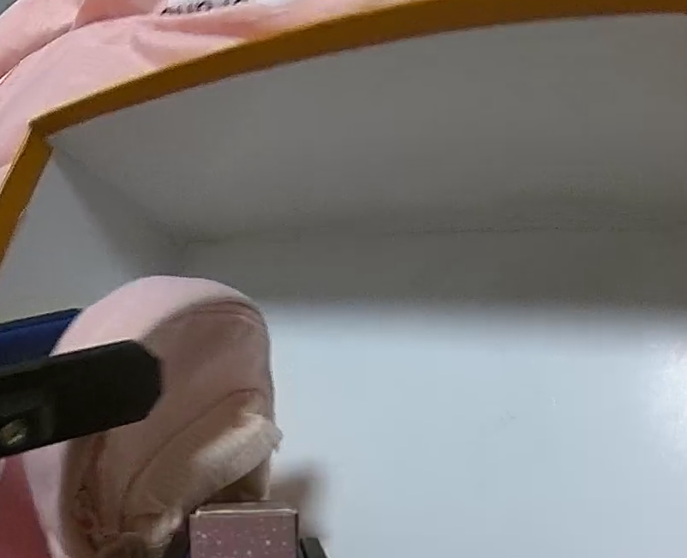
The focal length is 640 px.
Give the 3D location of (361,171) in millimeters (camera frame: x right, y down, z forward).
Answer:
(8, -43, 251)

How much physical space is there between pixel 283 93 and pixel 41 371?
5.63 inches

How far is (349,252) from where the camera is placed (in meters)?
0.291

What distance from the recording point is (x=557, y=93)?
187mm

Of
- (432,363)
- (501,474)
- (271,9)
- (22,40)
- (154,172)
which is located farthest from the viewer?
(22,40)

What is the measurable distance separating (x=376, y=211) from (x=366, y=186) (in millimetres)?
17

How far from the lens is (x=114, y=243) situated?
304mm

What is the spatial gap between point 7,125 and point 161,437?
1.142 feet

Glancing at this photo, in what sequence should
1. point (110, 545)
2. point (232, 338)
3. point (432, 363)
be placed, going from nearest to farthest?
point (110, 545)
point (232, 338)
point (432, 363)

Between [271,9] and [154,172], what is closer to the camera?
[154,172]

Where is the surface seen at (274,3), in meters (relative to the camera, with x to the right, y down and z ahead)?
(-0.041, -0.190, 0.410)

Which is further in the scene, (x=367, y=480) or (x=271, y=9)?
(x=271, y=9)

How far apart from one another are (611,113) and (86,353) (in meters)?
0.166

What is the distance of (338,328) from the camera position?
0.900 ft

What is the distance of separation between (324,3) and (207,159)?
7.24 inches

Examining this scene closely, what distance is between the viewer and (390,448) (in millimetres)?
236

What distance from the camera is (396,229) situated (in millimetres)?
282

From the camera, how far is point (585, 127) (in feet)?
0.642

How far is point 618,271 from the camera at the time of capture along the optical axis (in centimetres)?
22.8

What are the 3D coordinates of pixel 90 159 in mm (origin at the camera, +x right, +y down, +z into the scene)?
(-115, -59, 281)

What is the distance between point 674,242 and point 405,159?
107mm

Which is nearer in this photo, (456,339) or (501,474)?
(501,474)

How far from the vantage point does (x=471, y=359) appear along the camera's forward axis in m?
0.239
